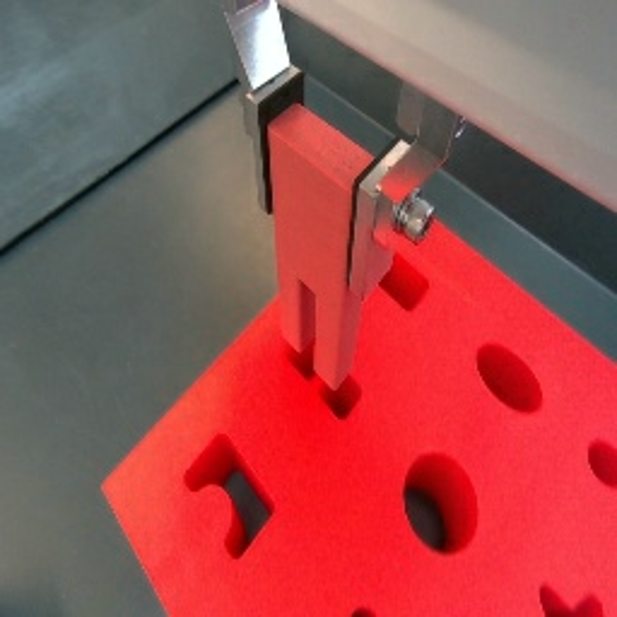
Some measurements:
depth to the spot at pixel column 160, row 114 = 36.7 centimetres
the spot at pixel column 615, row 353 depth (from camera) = 26.9 centimetres
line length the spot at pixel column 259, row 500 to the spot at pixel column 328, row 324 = 11.3 centimetres
